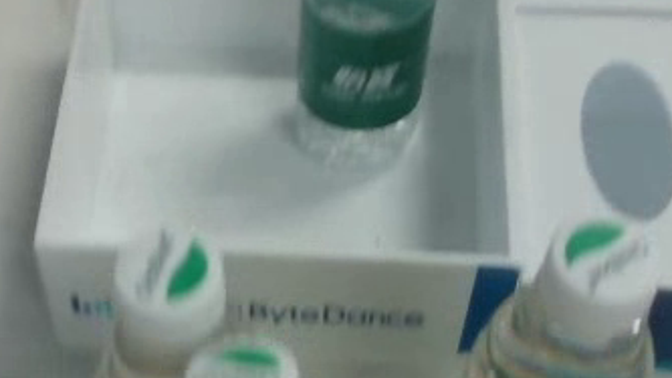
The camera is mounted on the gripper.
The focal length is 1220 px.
the white-and-green cap seen at x=600, y=275 how wide
=> 0.033 m.
